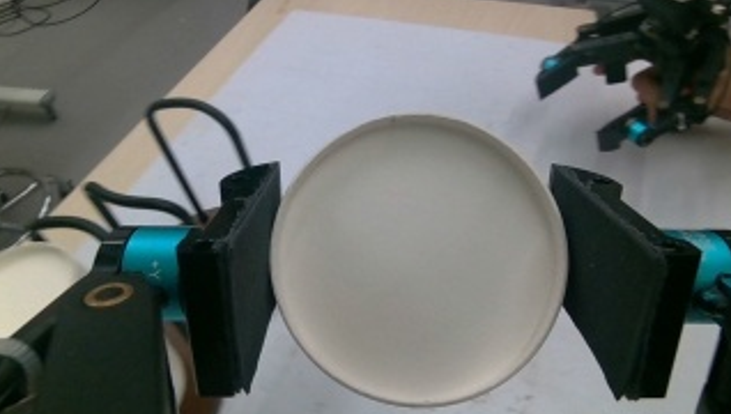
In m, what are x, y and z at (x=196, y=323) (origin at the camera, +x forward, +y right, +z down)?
(0.078, -0.026, 0.018)

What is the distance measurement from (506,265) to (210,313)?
5.0 cm

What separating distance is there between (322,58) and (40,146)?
50.83 inches

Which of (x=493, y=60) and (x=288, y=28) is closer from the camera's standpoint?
(x=493, y=60)

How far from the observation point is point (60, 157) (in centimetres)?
143.0

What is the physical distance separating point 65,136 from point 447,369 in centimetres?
169.2

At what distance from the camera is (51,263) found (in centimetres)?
22.3

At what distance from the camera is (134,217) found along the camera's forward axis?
0.424m

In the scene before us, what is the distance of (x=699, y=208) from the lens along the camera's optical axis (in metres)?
0.388

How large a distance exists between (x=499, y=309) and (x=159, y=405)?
56 mm

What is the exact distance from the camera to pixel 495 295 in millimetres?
87

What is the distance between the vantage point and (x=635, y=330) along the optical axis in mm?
75

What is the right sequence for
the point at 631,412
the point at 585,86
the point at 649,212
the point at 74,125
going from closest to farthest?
the point at 631,412 → the point at 649,212 → the point at 585,86 → the point at 74,125

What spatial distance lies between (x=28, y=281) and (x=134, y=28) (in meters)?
1.963

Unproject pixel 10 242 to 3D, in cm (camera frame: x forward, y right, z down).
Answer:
(118.6, -84.3, 8.4)

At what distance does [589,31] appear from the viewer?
0.410 metres

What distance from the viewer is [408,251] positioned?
0.290 feet

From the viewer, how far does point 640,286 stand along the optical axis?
7.4 cm

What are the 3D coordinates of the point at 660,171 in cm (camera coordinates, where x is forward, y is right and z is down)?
(41.7, 25.0, -3.0)

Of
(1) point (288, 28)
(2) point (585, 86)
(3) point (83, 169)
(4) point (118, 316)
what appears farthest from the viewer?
(3) point (83, 169)

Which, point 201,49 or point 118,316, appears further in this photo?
point 201,49

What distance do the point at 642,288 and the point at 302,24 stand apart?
1.981 feet

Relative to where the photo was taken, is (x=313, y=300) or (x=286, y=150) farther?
(x=286, y=150)
